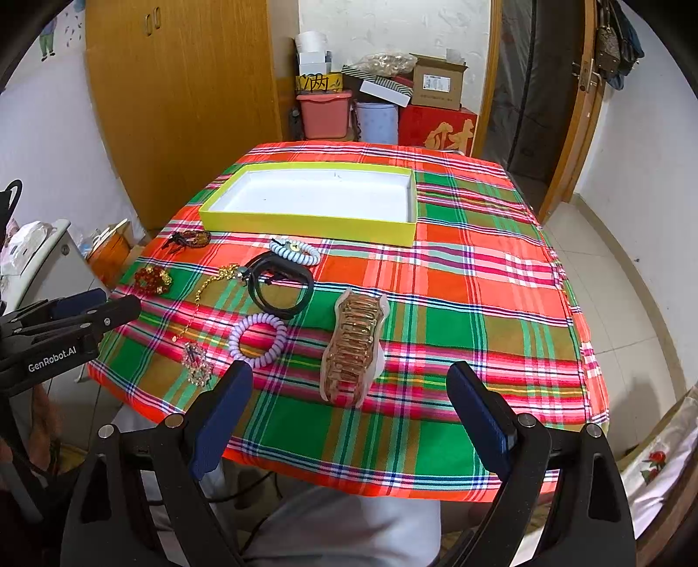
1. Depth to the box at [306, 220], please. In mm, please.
I'd say 292 millimetres.
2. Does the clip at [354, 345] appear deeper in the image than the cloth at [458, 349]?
No.
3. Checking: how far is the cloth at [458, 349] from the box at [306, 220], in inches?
I get 8.2 inches.
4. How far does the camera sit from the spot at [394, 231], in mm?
280 millimetres from the camera.
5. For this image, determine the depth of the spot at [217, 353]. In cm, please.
Maybe 21.6 centimetres.
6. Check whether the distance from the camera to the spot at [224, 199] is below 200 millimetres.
No.
